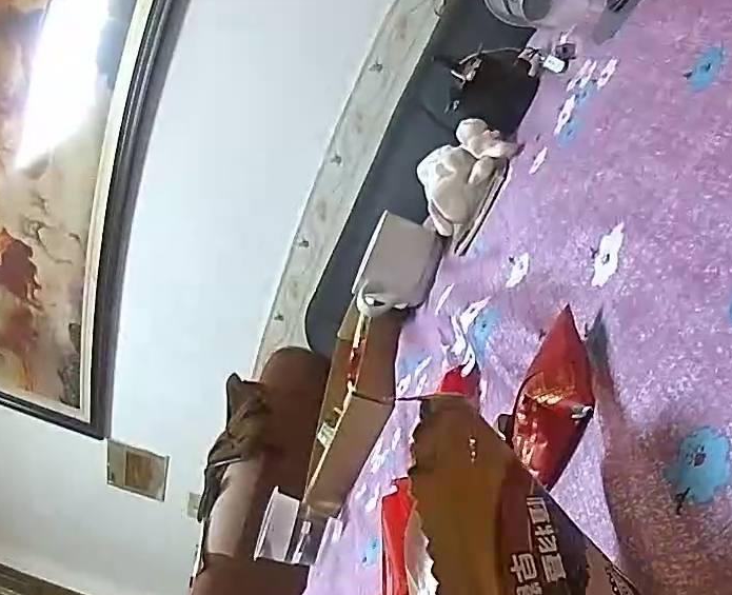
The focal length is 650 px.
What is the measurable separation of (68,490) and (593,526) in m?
3.194

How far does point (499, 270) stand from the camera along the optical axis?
1.198 feet

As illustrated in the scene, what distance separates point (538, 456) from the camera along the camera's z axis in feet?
0.668

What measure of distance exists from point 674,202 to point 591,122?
5.56 inches

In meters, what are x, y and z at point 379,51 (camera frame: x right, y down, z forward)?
(0.005, -0.685, 1.714)

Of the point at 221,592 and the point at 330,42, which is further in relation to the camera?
the point at 330,42

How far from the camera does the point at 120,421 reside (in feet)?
8.421

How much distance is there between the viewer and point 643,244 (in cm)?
21.1

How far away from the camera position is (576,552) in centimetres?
9.0

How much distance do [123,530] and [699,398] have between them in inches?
130.31

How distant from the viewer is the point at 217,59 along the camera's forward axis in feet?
5.858

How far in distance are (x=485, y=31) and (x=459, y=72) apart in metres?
1.010

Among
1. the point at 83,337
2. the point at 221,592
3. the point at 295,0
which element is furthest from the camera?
the point at 83,337

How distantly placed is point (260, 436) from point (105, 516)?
5.484 feet

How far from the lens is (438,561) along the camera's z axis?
0.268 feet

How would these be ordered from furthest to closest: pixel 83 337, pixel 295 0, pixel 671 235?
1. pixel 83 337
2. pixel 295 0
3. pixel 671 235

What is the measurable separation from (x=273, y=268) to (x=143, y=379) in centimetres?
74.8

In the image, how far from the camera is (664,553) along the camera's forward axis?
130 mm

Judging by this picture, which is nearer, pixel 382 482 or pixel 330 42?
pixel 382 482

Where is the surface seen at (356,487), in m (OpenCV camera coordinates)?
(-0.011, 0.173, 0.584)

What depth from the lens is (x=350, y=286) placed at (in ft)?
5.994

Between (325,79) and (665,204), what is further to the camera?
(325,79)

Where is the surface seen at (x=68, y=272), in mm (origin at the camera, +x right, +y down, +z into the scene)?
(-1081, -156, 2209)
